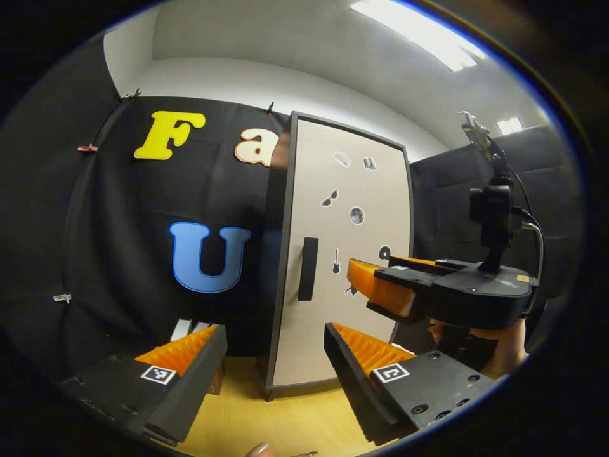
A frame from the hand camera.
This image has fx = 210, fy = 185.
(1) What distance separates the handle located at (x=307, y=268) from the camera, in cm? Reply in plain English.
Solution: From the viewpoint of this photo, the handle located at (x=307, y=268) is 39.1 centimetres away.
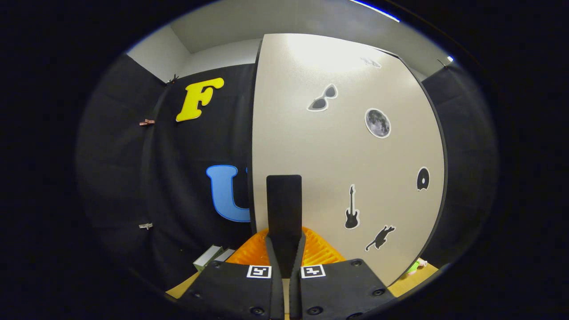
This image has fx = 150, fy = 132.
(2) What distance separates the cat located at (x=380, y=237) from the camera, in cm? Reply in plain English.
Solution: From the viewpoint of this photo, the cat located at (x=380, y=237) is 13.9 centimetres away.
